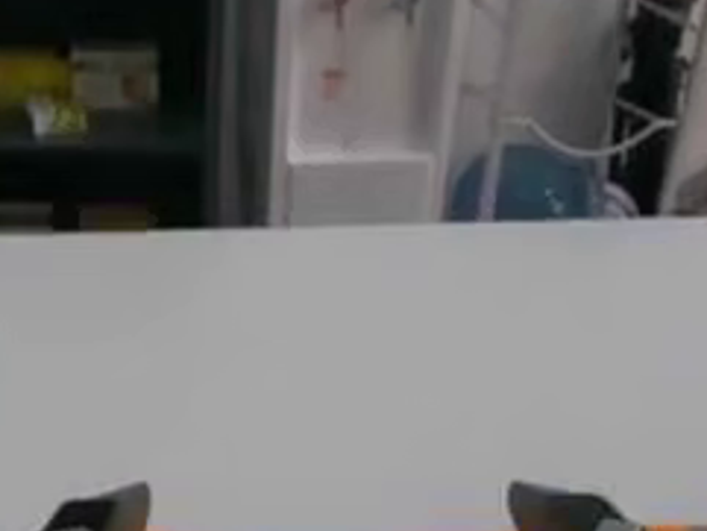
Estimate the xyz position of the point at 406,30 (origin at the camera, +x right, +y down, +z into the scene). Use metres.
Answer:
(0.078, -0.353, 1.464)

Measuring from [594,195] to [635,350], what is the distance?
1.438 meters

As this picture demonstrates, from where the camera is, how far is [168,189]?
5.801 feet

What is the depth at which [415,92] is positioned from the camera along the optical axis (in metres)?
1.529

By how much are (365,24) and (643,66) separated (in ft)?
2.220

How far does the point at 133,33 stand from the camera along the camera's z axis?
168.4 centimetres

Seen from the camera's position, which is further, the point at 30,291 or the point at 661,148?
the point at 661,148

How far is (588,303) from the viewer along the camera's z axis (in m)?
0.464

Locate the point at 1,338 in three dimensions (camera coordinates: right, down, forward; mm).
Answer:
(-148, 31, 397)

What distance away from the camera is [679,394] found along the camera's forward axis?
0.405 m

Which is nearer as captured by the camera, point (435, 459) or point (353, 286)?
point (435, 459)

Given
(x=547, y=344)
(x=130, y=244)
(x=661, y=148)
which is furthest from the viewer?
(x=661, y=148)

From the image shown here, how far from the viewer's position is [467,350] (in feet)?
1.380

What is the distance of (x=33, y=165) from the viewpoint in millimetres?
1696

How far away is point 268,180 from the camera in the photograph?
1.512 meters

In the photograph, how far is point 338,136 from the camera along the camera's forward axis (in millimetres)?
1529

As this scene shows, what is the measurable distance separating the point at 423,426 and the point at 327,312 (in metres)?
0.089

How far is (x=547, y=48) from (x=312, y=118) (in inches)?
24.86

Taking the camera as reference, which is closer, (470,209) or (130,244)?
(130,244)

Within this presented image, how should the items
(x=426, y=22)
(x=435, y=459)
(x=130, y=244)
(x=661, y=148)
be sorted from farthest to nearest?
(x=661, y=148)
(x=426, y=22)
(x=130, y=244)
(x=435, y=459)

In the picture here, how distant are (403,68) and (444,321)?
111.1cm

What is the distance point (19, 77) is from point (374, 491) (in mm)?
1430

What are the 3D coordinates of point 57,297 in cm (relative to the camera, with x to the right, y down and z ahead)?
(-13.5, 1.5, 42.9)
